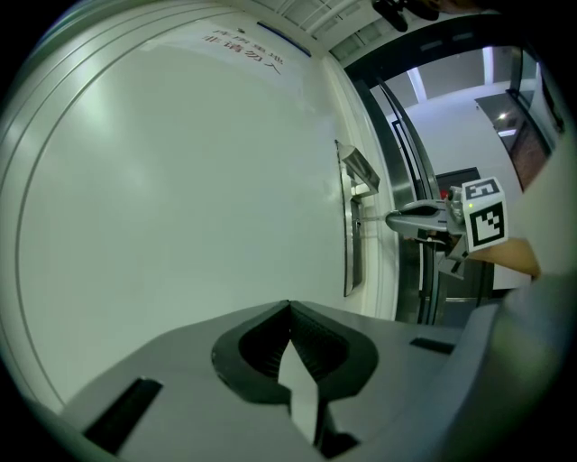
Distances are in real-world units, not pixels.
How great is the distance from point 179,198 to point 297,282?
0.503 feet

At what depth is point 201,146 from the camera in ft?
0.357

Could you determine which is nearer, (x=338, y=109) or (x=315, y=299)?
(x=315, y=299)

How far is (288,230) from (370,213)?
0.235 metres

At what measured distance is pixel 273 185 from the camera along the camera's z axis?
0.158m

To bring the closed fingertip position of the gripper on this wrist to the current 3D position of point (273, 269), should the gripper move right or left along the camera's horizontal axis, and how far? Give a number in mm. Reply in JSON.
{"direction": "left", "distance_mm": 26}

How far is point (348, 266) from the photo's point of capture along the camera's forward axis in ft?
0.765

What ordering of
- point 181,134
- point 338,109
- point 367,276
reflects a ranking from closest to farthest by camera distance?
point 181,134 < point 367,276 < point 338,109

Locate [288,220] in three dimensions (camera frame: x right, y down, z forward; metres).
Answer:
(-0.002, -0.013, 0.165)

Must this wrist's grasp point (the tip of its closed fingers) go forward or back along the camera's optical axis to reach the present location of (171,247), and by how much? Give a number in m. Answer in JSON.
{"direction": "back", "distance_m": 0.021}

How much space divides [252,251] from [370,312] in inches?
12.09

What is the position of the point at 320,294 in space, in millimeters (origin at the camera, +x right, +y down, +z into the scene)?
(45, 93, 186)

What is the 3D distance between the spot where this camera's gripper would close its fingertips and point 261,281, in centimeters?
4.5

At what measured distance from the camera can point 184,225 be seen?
9.7cm

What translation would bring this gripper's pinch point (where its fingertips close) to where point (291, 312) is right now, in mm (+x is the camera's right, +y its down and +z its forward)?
(-7, 9, -15)

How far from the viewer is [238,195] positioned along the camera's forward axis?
130 mm

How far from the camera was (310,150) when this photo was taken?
0.212 m

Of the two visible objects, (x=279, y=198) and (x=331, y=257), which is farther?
(x=331, y=257)

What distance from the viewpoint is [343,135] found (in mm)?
318

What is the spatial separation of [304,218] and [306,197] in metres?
0.034

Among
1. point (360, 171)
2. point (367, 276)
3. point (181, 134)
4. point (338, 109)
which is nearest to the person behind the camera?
point (181, 134)

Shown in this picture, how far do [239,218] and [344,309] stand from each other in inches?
9.41

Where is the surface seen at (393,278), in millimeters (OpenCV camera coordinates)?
(266, 121, 290)

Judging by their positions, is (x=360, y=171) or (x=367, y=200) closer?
(x=360, y=171)

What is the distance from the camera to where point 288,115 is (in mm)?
190

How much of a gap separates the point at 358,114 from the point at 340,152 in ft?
0.930

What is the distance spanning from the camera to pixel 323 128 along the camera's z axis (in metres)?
0.253
